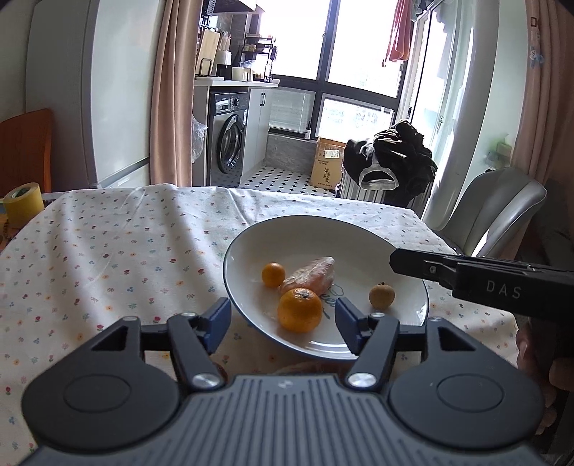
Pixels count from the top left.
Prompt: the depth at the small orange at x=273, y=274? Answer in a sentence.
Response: The depth is 25.9 centimetres.

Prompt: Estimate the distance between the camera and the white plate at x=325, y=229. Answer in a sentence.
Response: The camera is 33.1 centimetres from the white plate at x=325, y=229.

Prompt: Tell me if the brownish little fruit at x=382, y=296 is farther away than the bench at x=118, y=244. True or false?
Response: false

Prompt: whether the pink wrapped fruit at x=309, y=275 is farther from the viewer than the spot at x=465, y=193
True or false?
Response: false

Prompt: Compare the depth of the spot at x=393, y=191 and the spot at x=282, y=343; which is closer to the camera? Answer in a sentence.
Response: The spot at x=282, y=343 is closer to the camera.

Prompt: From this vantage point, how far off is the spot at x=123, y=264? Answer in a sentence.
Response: Its depth is about 26.4 centimetres.

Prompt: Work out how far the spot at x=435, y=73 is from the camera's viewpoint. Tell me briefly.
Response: 143.6 centimetres from the camera.

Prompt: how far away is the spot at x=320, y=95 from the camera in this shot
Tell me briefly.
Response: 241.3 centimetres, roughly.

